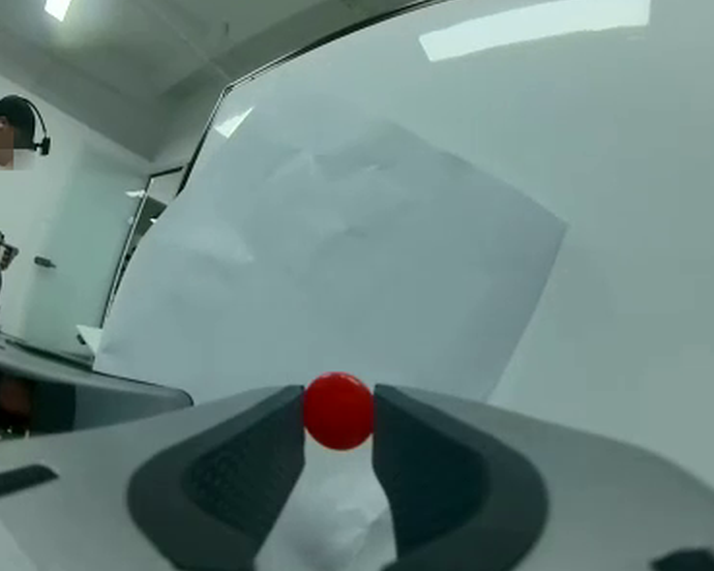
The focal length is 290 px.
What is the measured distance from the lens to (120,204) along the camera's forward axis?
8.429ft

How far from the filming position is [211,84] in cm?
244.5

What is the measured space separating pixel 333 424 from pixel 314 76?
1.300ft

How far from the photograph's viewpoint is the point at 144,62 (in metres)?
2.055

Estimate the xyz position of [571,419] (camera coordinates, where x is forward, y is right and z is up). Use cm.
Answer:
(13.6, 11.5, -7.5)

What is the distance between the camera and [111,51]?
5.960 ft

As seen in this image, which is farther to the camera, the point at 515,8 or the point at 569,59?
the point at 515,8

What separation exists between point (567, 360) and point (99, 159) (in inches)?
149.13

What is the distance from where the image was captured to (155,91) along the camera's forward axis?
8.334 ft

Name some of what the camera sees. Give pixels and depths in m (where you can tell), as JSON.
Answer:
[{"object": "paper", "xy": [339, 258]}, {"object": "magnet", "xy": [339, 413], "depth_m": 0.112}]

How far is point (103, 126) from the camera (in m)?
2.239

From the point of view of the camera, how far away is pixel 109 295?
2.627 m

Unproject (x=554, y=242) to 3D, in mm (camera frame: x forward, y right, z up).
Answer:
(157, 119, 23)

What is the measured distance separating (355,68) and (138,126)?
12.261 feet

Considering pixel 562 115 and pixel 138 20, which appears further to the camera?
pixel 138 20

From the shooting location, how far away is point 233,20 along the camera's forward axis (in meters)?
1.650

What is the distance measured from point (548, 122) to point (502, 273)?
124 mm

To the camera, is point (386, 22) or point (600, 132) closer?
point (600, 132)
